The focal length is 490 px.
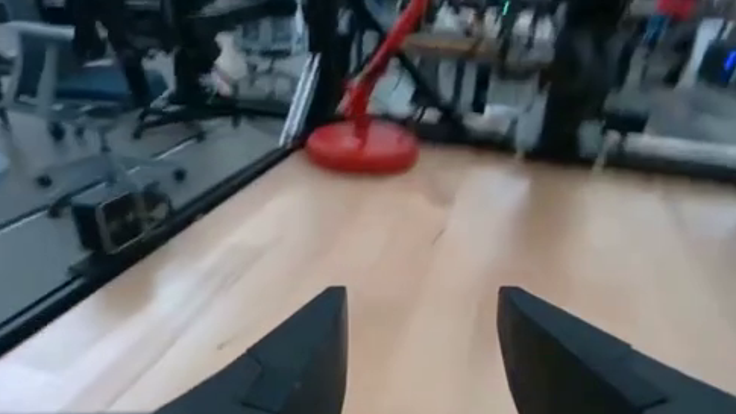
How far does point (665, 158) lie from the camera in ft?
2.200

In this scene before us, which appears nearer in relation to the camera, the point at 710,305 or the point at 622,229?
the point at 710,305

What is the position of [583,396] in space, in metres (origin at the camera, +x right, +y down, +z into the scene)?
(0.032, 0.028, 0.070)

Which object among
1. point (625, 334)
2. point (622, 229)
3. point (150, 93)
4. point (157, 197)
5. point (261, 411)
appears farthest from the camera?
point (150, 93)

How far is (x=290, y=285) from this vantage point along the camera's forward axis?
0.381 m

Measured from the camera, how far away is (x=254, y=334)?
1.073 ft

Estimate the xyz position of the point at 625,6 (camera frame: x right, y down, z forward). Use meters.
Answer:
(0.266, -0.207, 0.497)

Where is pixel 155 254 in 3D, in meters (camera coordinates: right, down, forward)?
(-0.179, 0.040, 0.415)

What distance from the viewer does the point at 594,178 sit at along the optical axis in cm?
63.5

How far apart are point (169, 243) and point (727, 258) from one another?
522mm

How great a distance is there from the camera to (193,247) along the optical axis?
428mm

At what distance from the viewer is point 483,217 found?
510 mm

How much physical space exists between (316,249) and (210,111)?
1.596 ft

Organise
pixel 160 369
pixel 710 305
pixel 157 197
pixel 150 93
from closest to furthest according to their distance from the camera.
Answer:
pixel 160 369 → pixel 710 305 → pixel 157 197 → pixel 150 93

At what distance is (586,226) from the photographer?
502 mm

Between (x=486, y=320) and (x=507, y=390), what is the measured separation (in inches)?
2.73

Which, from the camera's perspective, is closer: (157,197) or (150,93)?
(157,197)

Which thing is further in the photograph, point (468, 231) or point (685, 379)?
point (468, 231)

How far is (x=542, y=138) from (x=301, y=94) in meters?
0.357

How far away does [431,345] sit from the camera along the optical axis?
0.324m

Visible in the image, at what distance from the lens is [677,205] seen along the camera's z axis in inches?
22.19

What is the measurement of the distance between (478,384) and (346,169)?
1.192ft

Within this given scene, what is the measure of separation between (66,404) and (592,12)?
56.8cm
